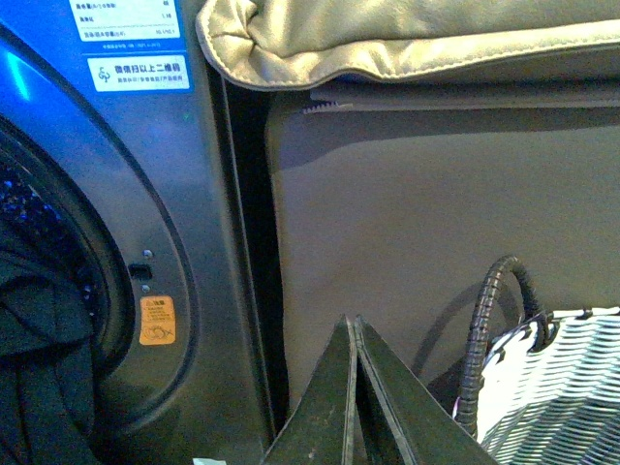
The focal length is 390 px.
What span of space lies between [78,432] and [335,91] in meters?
0.426

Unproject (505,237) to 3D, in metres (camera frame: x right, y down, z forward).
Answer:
(0.158, 0.001, 0.311)

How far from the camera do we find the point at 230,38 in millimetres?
220

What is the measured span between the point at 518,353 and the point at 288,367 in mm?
223

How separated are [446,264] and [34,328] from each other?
1.275ft

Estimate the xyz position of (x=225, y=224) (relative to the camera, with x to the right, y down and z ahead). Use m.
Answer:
(-0.069, -0.010, 0.311)

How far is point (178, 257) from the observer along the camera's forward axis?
331mm

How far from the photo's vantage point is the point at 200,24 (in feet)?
0.702

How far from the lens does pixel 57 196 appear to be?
0.306 metres

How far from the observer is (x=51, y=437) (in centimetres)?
39.0

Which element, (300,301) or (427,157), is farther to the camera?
(300,301)

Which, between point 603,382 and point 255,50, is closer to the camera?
point 255,50

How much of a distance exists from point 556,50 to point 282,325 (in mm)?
320

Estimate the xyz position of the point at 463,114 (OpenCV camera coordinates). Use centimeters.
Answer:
(10.8, -8.6, 27.0)

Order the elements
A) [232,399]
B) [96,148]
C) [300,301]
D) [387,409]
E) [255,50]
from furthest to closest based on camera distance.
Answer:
[232,399] → [300,301] → [96,148] → [255,50] → [387,409]

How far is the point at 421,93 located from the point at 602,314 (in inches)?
9.84

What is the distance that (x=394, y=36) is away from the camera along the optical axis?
23.8 centimetres

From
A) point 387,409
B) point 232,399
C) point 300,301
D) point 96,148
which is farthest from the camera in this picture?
point 232,399

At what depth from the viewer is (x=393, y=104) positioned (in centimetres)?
26.8

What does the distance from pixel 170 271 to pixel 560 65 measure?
1.068 feet

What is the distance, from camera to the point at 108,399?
438 millimetres

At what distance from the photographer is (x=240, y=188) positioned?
1.015ft

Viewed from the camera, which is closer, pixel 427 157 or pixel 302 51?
pixel 302 51
